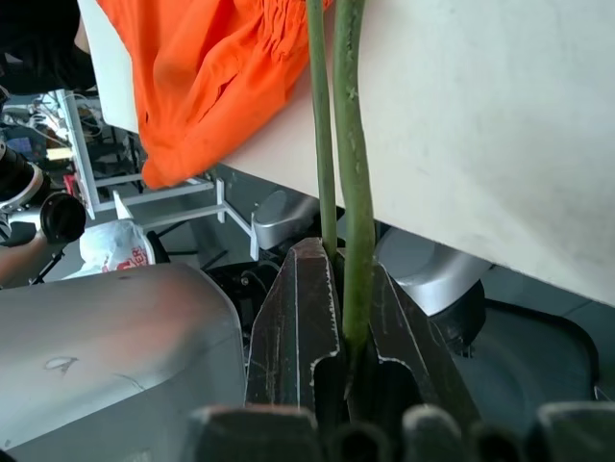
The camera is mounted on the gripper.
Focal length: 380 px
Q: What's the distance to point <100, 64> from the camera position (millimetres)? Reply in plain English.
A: From the lens, point <100, 64> is about 605 millimetres away.
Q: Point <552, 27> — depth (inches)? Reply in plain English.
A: The distance between the lens and point <552, 27> is 3.9 inches.
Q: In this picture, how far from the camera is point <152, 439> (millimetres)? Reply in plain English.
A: The estimated depth of point <152, 439> from the camera is 233 millimetres.
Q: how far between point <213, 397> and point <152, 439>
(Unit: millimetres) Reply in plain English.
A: Point <213, 397> and point <152, 439> are 44 millimetres apart.
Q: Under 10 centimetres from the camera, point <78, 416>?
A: no
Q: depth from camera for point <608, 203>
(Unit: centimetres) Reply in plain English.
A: Point <608, 203> lies at roughly 9.8 centimetres from the camera.
